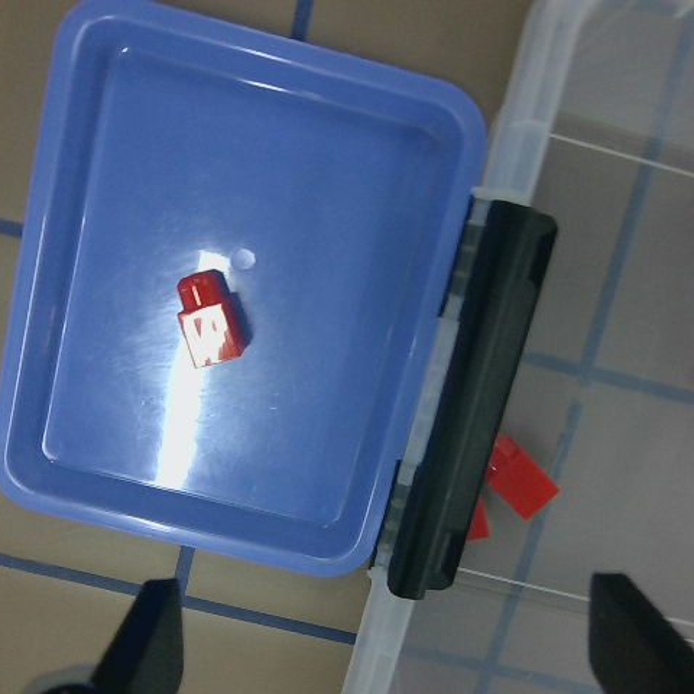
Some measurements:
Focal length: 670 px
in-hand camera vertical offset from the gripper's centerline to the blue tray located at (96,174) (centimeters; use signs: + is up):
13.9
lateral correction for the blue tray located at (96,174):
left
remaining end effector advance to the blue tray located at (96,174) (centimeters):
28.7
